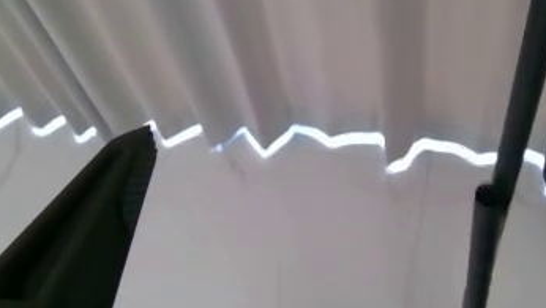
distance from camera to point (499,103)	1.2 metres
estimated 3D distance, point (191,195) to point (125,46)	0.5 metres
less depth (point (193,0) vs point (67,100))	point (193,0)
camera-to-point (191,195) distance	1.5 metres
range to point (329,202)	1.4 metres
